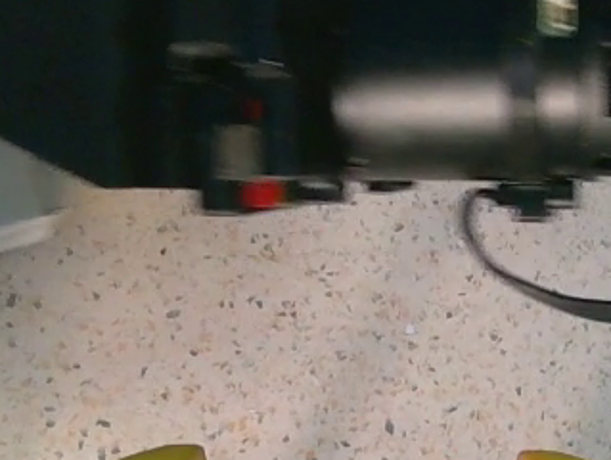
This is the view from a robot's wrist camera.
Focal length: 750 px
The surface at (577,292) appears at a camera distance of 31.6 cm.
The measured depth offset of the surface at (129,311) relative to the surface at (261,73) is 11.5 cm.
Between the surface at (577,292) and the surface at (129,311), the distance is 19.0 cm.
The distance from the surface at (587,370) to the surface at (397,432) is 9.8 cm.
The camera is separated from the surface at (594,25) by 11.3 cm.
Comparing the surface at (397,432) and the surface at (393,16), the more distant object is the surface at (397,432).
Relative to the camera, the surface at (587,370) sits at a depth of 31.3 cm.
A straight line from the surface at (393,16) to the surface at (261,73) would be 2.6 cm long.
